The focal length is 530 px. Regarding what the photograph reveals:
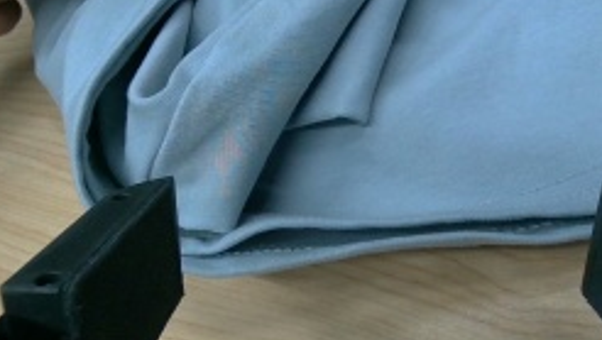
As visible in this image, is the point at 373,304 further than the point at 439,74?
No

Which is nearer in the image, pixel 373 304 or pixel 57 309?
pixel 57 309

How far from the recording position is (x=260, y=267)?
142 millimetres

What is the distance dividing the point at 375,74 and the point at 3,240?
157 millimetres

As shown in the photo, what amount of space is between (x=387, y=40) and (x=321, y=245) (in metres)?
0.07

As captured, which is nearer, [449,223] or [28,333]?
[28,333]

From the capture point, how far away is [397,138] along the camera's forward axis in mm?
154

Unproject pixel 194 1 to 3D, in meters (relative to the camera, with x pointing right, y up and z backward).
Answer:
(-0.035, 0.056, -0.181)

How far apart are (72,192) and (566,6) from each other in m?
0.18

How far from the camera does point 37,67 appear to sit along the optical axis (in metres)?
0.22

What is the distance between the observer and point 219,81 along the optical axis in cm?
14.4

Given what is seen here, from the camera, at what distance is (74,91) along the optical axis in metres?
0.17

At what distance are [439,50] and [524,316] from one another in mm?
83

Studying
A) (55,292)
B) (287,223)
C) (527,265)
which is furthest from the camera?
(287,223)

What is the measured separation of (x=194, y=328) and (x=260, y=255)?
0.03 m

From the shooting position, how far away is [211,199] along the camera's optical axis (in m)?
0.15

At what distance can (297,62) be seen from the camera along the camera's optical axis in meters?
0.15

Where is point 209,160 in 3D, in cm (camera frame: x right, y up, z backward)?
(-2.5, 0.3, -14.9)

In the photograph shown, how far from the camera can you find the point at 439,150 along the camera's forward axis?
14.6cm

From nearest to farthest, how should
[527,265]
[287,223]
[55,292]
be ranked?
[55,292] → [527,265] → [287,223]

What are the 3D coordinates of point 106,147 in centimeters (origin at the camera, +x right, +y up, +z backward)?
(-6.3, 0.7, -17.6)

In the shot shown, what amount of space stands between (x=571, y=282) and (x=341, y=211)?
61 mm

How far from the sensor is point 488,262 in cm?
12.5
